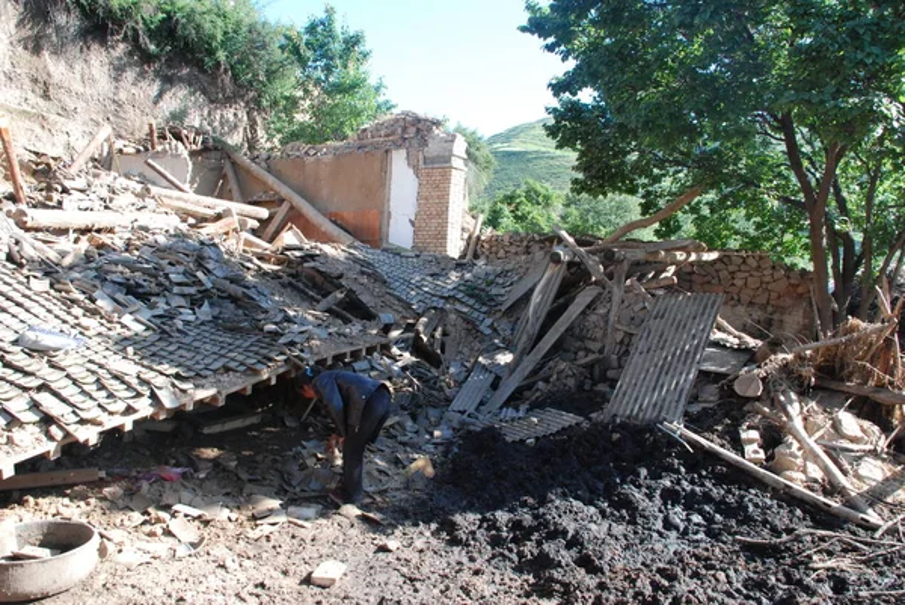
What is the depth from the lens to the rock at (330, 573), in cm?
498.4
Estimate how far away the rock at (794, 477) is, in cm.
610.2
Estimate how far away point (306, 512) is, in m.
6.05
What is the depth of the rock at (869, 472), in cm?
618.0
